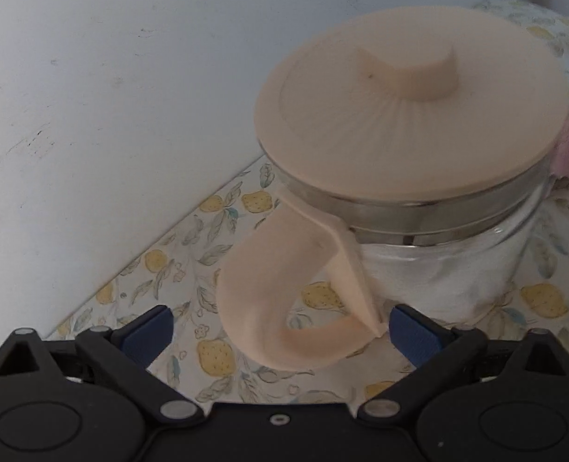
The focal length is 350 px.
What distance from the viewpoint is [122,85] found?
292 millimetres

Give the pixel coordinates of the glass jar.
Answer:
(436, 267)

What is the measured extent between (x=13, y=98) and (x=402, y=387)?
36.2 cm

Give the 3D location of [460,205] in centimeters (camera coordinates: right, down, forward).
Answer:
(6.0, -0.8, 10.8)

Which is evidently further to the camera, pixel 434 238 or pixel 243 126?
pixel 243 126

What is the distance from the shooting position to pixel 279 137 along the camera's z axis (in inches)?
5.55

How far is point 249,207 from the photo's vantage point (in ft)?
1.252

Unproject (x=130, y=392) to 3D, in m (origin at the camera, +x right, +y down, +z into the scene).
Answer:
(-0.032, 0.034, 0.063)

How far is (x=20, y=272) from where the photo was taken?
32.9 cm

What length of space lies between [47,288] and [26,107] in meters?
0.229

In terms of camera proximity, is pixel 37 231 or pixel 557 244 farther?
pixel 37 231

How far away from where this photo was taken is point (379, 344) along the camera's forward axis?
0.243m

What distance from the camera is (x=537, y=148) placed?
0.304ft

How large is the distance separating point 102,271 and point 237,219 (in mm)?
190

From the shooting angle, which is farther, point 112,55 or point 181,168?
point 181,168

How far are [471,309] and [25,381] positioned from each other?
223 millimetres

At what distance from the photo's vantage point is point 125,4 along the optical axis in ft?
0.808

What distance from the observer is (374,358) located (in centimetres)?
23.8
